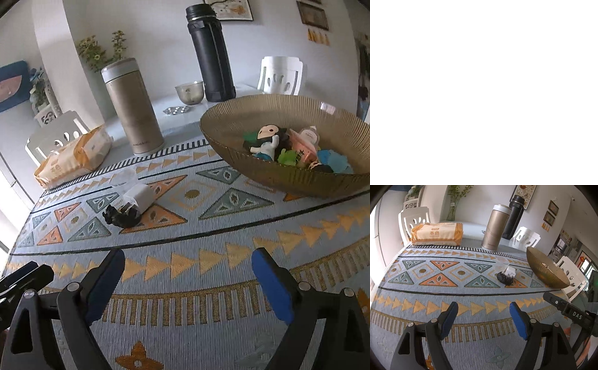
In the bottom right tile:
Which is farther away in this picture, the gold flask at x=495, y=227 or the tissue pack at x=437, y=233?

the gold flask

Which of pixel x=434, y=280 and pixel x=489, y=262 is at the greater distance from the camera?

pixel x=489, y=262

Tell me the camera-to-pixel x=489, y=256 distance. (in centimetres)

30.8 centimeters

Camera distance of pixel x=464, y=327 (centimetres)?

12.2 centimeters

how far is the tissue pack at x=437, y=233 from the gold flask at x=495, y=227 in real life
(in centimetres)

20.6 centimeters

